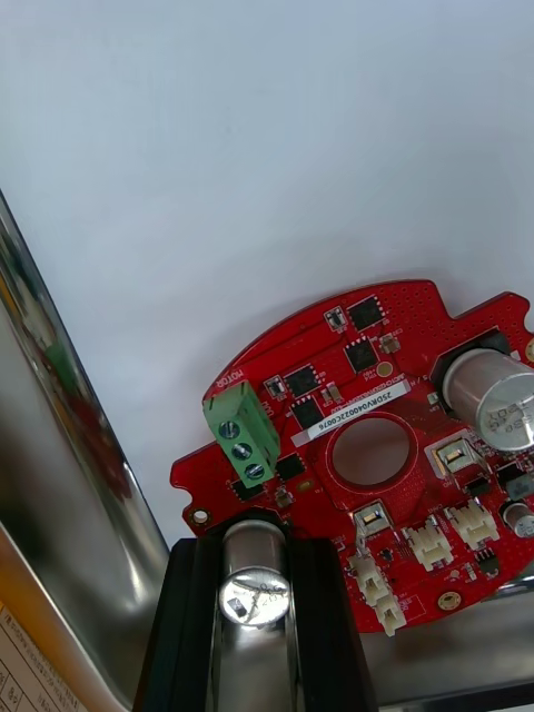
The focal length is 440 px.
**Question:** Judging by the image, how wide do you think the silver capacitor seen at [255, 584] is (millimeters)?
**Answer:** 13 millimeters.

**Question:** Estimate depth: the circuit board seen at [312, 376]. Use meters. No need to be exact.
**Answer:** 0.10 meters.

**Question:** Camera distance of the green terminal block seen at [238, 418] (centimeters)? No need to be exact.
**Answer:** 9 centimeters.

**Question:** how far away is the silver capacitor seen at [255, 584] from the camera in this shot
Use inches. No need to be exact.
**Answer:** 4 inches.

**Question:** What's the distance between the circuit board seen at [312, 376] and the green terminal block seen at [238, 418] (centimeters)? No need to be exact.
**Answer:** 2 centimeters.

